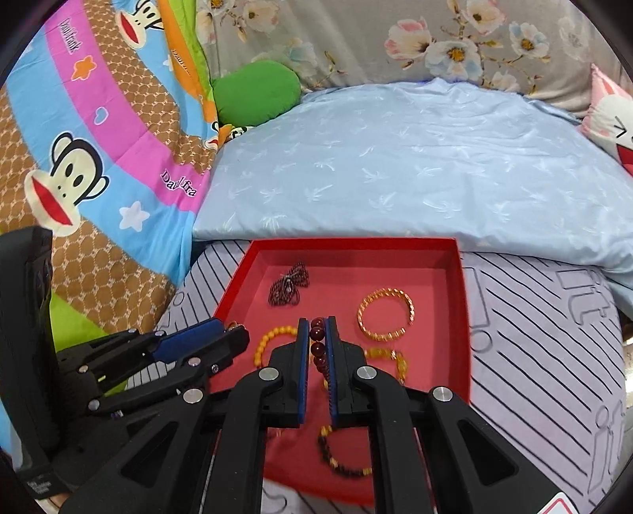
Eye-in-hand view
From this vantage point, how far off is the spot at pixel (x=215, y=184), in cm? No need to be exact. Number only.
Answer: 47
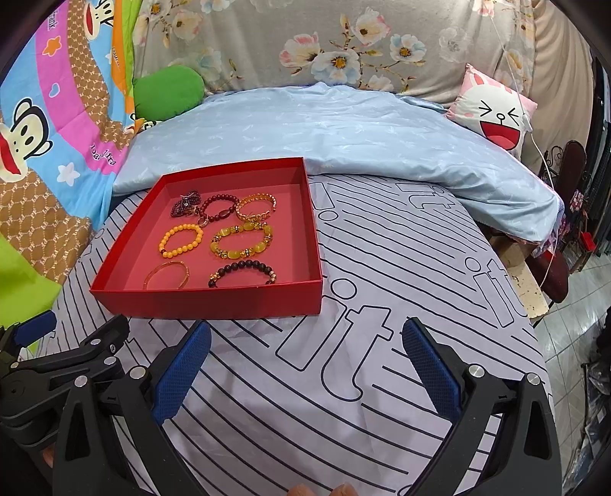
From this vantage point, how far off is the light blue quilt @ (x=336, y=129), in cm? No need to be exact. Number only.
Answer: 49
